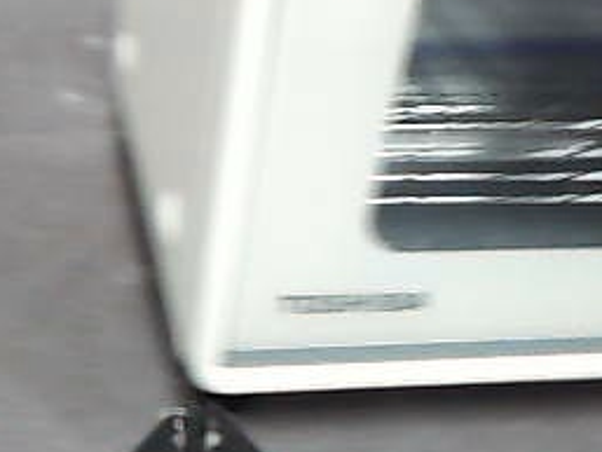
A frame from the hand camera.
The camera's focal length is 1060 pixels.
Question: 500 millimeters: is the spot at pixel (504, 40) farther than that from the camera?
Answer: No.

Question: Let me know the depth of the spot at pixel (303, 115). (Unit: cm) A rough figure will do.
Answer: 25 centimeters.

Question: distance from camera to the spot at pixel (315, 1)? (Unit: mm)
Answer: 234 millimeters.

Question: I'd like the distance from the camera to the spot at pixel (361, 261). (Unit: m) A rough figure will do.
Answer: 0.28 meters.

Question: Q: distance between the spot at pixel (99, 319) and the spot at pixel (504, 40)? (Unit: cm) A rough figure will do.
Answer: 17 centimeters.

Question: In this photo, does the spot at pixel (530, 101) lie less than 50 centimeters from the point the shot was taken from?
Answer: Yes.

